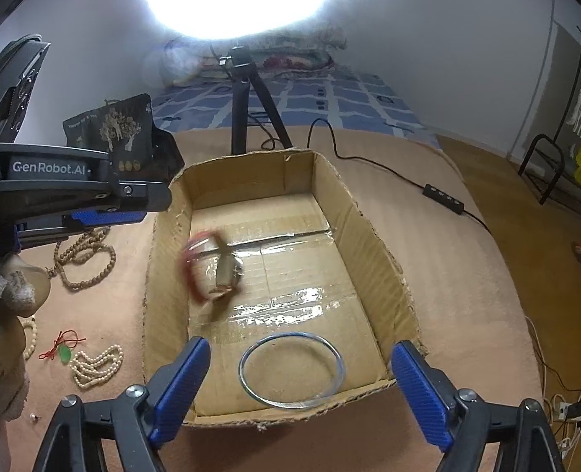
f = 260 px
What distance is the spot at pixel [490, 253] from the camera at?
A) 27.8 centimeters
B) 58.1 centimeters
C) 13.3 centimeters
A
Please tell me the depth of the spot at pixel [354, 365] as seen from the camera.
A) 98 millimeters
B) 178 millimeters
B
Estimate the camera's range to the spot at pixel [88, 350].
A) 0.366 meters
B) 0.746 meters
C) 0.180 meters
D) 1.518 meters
C
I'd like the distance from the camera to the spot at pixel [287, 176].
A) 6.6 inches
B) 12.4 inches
B
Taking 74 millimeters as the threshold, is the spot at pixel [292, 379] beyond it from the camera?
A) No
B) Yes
B
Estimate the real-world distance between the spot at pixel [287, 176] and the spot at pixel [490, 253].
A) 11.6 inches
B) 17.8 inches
A
